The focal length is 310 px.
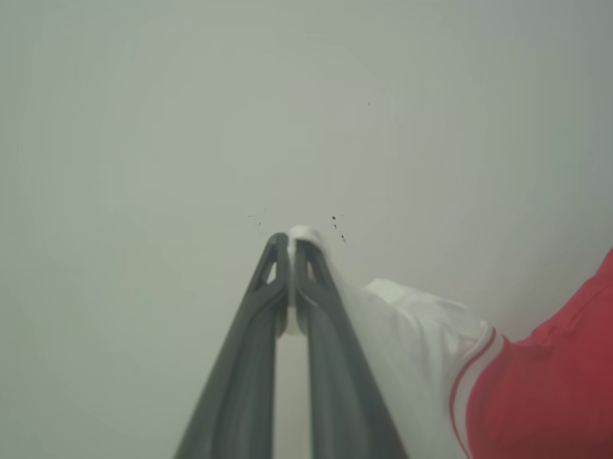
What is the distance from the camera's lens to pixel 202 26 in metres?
0.39

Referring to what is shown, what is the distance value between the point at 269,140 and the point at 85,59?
0.25 m

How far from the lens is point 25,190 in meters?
0.38

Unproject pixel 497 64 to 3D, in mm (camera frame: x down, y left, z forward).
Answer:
(-222, -256, 406)

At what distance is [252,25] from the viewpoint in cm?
39.4

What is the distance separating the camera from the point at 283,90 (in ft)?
1.33

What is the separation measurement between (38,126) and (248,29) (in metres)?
0.29

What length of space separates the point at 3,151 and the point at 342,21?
0.46 meters

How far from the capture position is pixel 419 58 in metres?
0.41

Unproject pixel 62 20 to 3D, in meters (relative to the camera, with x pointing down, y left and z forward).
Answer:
(-0.268, 0.312, 0.373)

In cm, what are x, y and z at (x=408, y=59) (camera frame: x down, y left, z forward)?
(-22.8, -13.7, 40.9)

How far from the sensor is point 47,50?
372 mm

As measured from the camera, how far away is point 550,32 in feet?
1.30

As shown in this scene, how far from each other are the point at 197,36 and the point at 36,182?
10.88 inches

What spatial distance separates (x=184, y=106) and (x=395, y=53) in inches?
11.28

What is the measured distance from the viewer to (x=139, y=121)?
0.39 meters

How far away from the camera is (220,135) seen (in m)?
0.40

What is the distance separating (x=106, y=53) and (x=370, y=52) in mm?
339
